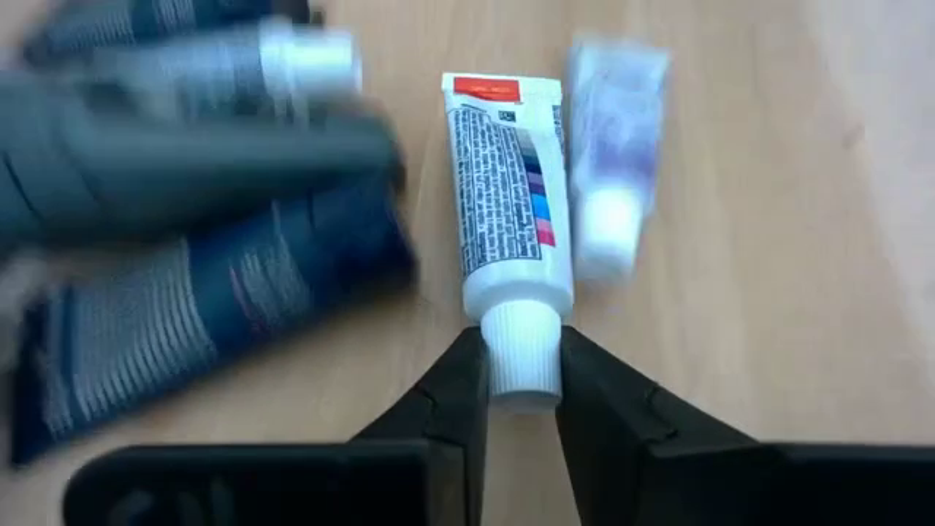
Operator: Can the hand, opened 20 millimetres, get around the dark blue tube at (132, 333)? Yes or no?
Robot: no
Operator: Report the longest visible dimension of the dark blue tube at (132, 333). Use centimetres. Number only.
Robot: 9.7
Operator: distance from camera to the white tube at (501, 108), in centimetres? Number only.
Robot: 12.6
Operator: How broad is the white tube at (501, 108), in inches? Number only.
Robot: 0.9
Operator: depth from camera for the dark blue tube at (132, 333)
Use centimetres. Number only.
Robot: 10.7
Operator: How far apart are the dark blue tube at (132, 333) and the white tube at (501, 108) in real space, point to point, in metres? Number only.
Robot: 0.105
